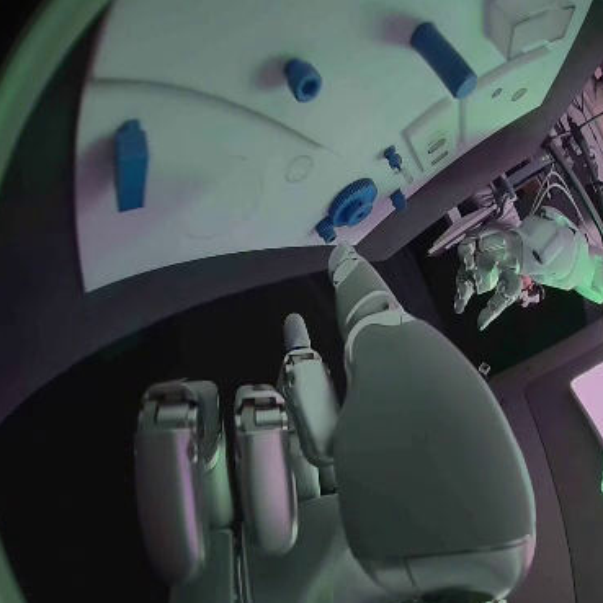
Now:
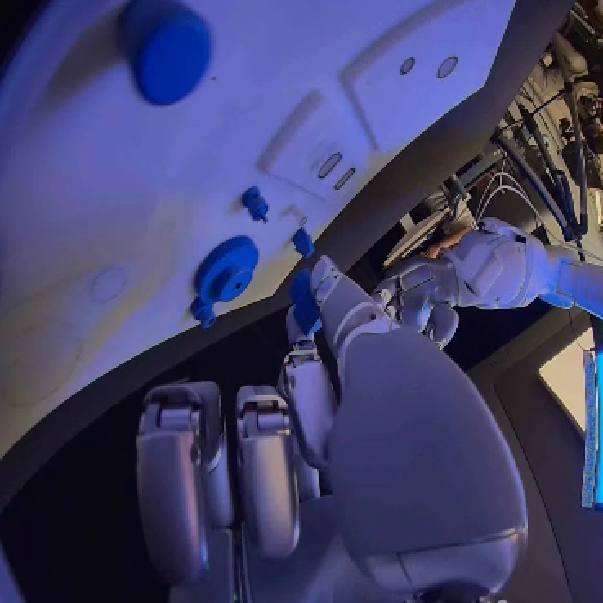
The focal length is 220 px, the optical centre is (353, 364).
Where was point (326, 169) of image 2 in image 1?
[433, 148]
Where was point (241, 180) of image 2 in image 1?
[390, 138]
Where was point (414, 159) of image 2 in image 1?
[481, 154]
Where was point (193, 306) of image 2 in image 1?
[320, 224]
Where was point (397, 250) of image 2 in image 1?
[443, 240]
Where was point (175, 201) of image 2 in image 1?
[360, 134]
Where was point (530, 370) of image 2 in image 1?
[560, 381]
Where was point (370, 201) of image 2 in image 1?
[442, 182]
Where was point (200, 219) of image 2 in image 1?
[361, 154]
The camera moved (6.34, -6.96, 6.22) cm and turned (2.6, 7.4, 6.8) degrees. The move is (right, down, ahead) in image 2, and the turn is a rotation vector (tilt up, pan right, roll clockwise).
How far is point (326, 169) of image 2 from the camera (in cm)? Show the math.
In image 1: (433, 148)
Lens distortion: too large to triangulate
Depth ≈ 15.0 cm
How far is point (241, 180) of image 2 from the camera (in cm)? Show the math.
In image 1: (390, 138)
Lens distortion: too large to triangulate
Depth ≈ 10.9 cm
